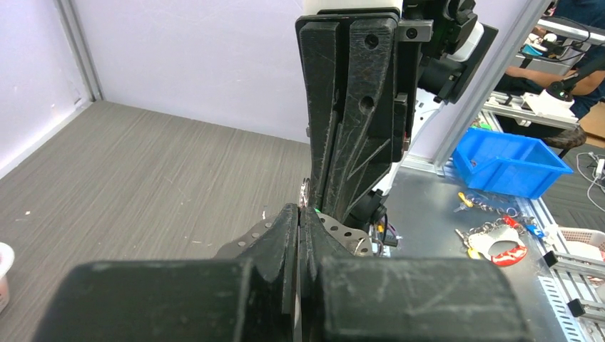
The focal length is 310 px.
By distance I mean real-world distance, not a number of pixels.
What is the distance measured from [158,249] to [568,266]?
0.885 metres

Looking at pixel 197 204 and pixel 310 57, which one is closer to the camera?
pixel 310 57

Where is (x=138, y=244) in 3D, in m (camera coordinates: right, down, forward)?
(-0.312, 0.136, 0.585)

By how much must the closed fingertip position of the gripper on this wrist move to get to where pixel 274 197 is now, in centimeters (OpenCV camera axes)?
(-6.3, 3.9, 57.5)

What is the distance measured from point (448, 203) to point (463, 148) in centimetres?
21.1

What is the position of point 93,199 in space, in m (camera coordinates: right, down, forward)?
(-0.438, 0.056, 0.640)

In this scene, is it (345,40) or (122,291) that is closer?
(122,291)

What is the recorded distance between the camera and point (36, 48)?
0.699 metres

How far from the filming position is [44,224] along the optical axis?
58.3 cm

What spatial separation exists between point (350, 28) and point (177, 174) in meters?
0.656

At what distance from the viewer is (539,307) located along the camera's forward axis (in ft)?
2.028

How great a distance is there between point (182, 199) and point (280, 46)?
0.423 m

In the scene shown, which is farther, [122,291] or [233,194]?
[233,194]

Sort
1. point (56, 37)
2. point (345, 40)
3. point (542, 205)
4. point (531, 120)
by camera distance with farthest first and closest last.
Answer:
point (531, 120) > point (542, 205) > point (56, 37) > point (345, 40)

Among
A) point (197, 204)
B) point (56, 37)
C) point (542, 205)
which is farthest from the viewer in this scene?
point (542, 205)

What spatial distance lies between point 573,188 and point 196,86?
9.205ft

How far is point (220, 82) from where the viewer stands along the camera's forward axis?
82.3 centimetres

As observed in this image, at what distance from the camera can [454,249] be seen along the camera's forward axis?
2.269 feet

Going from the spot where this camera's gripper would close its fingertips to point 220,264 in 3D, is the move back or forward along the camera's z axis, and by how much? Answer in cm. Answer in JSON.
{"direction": "back", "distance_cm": 11.5}

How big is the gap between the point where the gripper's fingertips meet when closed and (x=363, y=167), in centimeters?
7.0

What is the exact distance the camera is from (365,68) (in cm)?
16.6

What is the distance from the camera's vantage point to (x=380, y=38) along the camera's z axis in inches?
6.16

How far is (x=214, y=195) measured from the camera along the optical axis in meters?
0.699

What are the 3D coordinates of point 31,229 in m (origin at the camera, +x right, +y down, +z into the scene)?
(-0.507, 0.107, 0.572)

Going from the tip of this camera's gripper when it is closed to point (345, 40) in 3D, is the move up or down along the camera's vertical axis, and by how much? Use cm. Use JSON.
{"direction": "up", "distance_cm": 9.0}

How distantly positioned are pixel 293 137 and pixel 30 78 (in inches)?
25.29

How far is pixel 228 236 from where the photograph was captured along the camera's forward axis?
62.8cm
